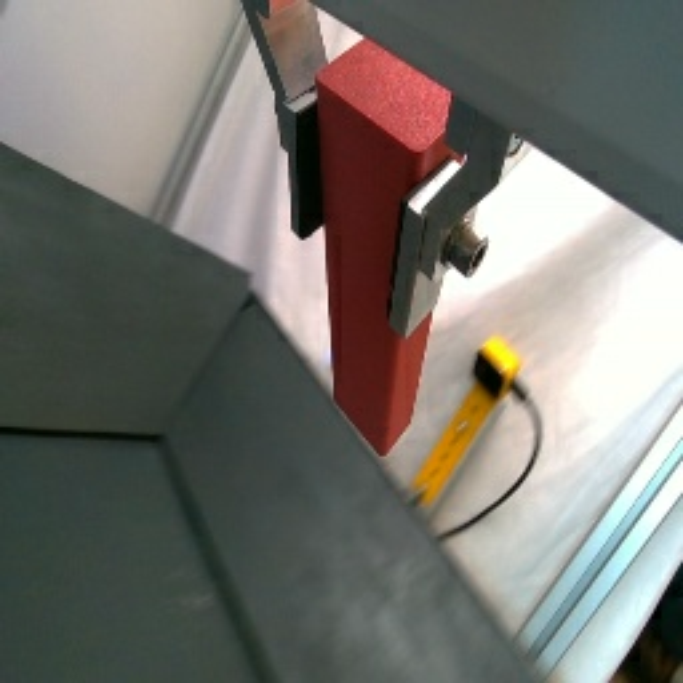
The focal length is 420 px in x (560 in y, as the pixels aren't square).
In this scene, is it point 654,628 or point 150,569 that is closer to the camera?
point 150,569

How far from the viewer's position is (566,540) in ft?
1.568

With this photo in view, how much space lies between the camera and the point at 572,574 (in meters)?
0.439

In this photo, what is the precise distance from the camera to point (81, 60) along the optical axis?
2.541 ft

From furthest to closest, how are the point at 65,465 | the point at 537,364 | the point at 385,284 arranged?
the point at 537,364
the point at 65,465
the point at 385,284

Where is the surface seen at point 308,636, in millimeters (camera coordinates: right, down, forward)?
(-25, 217, 411)

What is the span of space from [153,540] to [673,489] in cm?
52.5

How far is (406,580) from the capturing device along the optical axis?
1.444ft

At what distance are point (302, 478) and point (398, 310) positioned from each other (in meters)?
0.393

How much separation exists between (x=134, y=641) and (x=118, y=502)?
4.72 inches

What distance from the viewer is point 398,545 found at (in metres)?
0.459

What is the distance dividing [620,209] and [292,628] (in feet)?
1.751

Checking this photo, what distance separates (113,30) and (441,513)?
0.871m

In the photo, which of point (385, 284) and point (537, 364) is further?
point (537, 364)

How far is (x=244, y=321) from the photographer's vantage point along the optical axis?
2.083ft

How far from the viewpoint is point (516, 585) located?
0.498 metres

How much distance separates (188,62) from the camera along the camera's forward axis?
89.6cm

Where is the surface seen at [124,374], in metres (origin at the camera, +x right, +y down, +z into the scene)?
(-0.248, 0.027, 0.493)

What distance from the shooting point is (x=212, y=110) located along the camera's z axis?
930 millimetres

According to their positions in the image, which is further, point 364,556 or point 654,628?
point 654,628

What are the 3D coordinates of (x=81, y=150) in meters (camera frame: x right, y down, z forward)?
(-0.505, -0.291, 0.829)

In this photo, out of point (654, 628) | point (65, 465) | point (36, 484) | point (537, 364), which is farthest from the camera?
point (654, 628)

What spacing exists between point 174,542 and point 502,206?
20.72 inches
